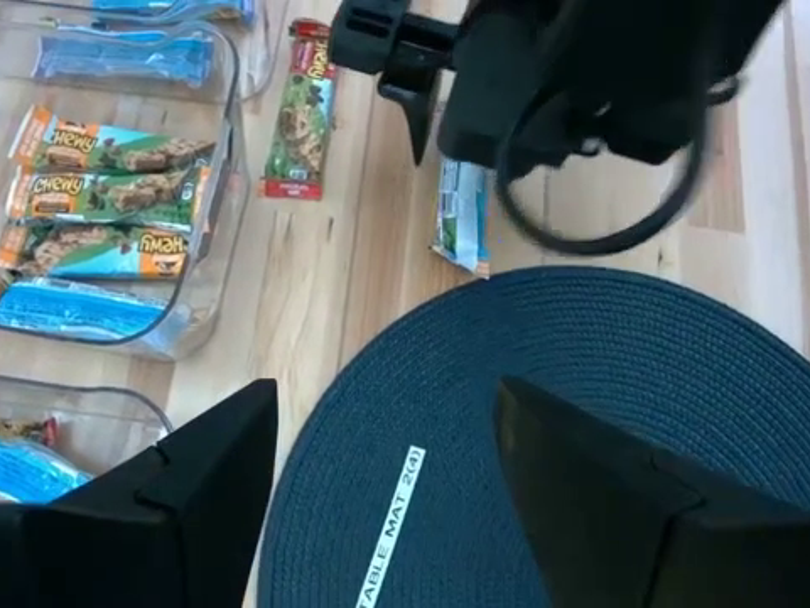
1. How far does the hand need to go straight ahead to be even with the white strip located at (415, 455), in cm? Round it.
Still 17 centimeters.
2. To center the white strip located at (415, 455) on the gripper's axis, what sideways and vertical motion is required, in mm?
You'd move 34 millimeters to the right and 133 millimeters down.
